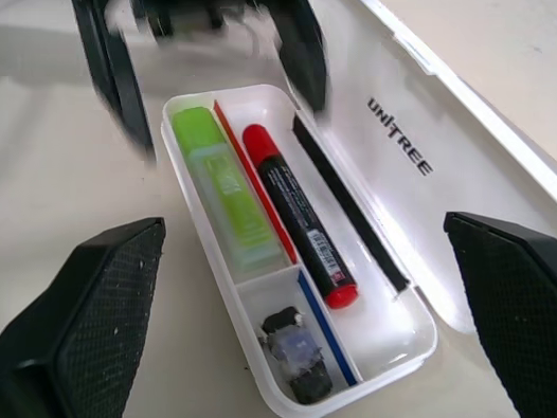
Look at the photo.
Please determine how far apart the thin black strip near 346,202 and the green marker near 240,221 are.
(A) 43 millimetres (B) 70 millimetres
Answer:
B
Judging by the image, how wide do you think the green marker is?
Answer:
26 millimetres
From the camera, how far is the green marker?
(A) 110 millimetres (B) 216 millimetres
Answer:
B
